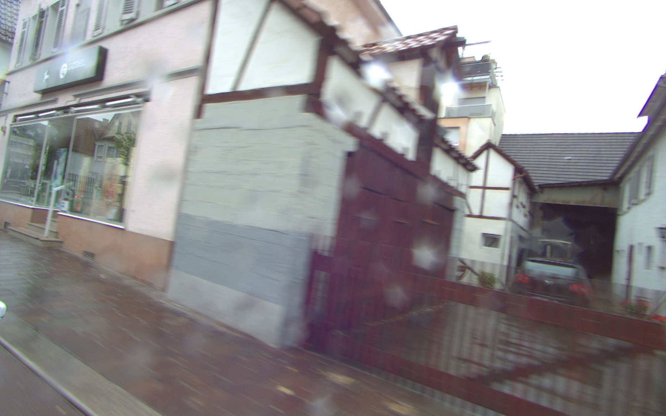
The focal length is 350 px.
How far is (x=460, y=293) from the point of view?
11.0m

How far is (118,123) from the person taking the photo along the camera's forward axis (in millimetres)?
7178

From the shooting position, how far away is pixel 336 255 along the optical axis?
13.2 ft

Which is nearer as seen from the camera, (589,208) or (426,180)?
(426,180)

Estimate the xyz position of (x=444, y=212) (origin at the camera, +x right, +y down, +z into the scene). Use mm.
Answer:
(2639, 95, 8235)

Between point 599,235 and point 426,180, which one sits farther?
point 599,235

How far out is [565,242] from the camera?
58.2 ft

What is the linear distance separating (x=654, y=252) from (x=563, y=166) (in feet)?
48.3

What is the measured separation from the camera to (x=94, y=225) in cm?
692

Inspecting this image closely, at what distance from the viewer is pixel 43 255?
6.86 metres

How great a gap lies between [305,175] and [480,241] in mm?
12407

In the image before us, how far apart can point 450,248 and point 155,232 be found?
21.7ft

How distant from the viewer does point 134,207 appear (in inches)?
246

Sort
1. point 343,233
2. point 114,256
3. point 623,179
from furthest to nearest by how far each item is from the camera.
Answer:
1. point 623,179
2. point 114,256
3. point 343,233

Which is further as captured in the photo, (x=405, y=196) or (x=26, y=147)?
(x=26, y=147)

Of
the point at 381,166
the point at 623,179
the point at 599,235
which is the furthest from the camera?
the point at 599,235

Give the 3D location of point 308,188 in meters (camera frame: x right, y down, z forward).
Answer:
(-0.28, -0.22, 4.12)

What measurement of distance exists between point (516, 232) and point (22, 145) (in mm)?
18177

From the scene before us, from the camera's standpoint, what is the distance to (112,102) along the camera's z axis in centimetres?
737

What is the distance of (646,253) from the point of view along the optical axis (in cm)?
1031

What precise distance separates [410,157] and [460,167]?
9.63ft

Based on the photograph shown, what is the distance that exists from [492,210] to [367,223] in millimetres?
10810

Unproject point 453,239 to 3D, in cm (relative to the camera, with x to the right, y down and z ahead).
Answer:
(306, 77, 882)
